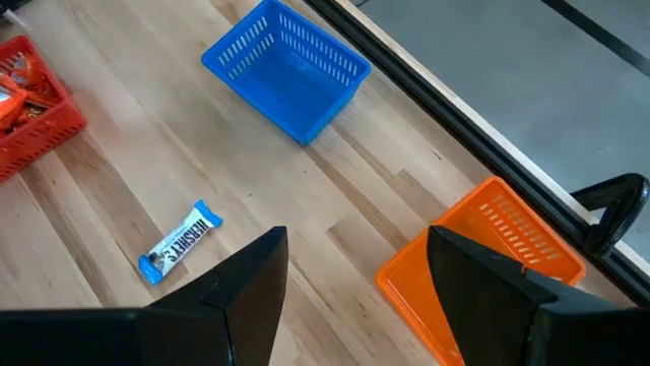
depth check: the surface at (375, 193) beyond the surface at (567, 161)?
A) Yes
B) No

B

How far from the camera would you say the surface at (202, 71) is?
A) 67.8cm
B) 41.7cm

B

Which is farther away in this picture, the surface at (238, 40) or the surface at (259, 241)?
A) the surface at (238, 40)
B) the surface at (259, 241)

A

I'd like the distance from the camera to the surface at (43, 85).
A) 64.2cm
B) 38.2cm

B

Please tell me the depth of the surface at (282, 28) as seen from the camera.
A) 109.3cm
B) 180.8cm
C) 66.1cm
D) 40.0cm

D

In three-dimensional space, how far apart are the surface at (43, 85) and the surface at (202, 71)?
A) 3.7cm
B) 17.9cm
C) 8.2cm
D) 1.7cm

B

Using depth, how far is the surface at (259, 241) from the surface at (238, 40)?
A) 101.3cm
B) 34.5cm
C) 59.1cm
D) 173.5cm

B

